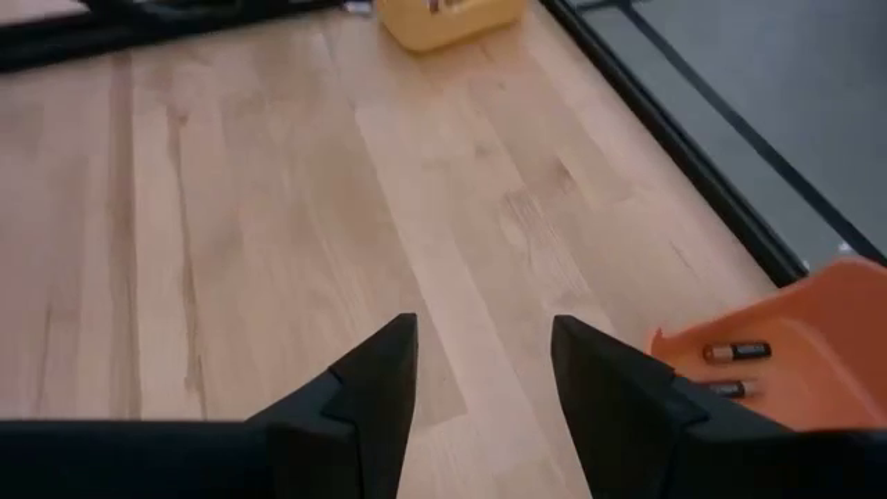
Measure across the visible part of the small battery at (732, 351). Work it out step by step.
True size ≈ 5.3 cm
Opposite edges: (703, 355), (769, 348)
Apparent size = √((769 - 703)² + (355 - 348)²) = 66 px
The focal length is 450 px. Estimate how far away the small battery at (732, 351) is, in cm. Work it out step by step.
Distance = focal length × true size / apparent size = 450 × 5.3 / 66 = 36.1 cm
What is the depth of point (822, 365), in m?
0.355
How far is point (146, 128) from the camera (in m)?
0.491
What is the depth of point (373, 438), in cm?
6.4
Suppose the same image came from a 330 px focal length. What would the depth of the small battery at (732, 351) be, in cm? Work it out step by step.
Distance = focal length × true size / apparent size = 330 × 5.3 / 66 = 26.5 cm
